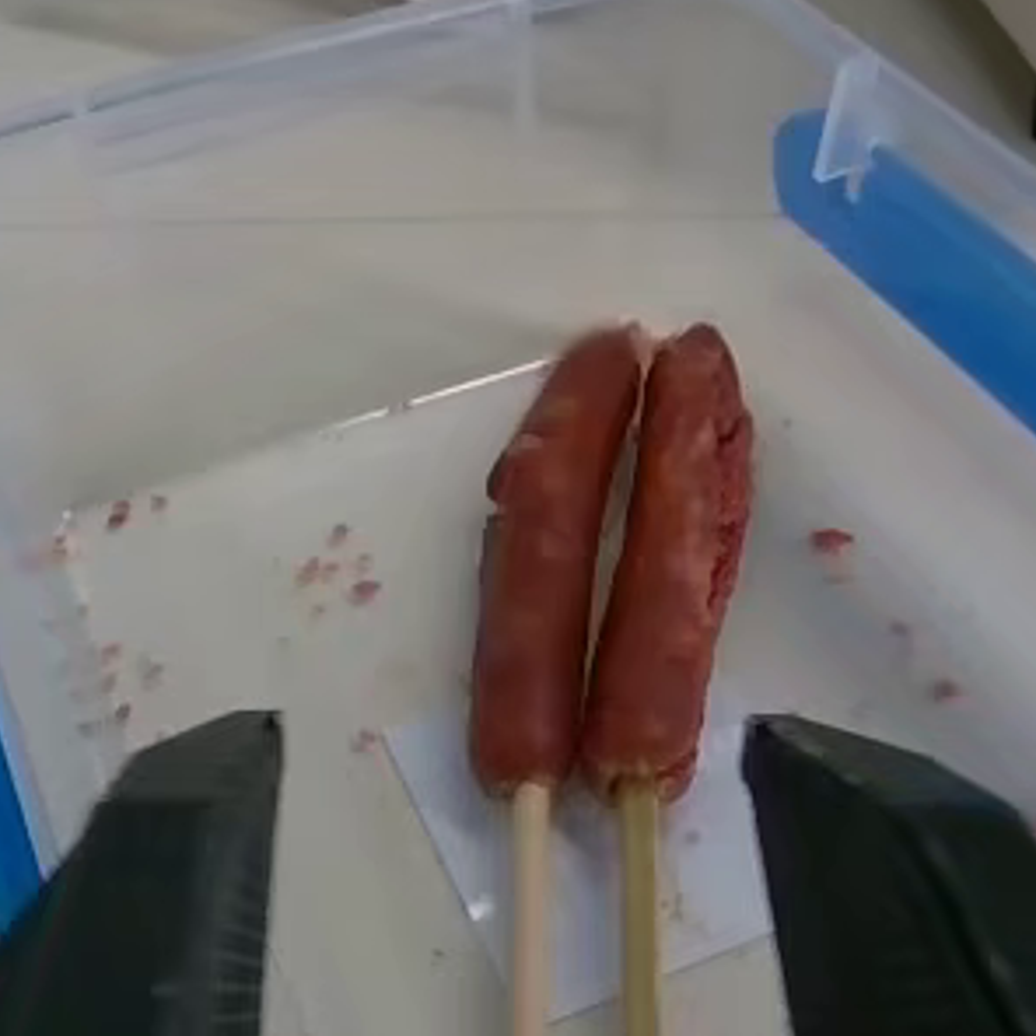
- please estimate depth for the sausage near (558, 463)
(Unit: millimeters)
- 217mm
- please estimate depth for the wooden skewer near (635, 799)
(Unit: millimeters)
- 185mm
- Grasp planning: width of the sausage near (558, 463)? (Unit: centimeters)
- 1.7cm
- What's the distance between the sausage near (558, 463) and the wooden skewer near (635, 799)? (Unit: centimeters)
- 5.9cm
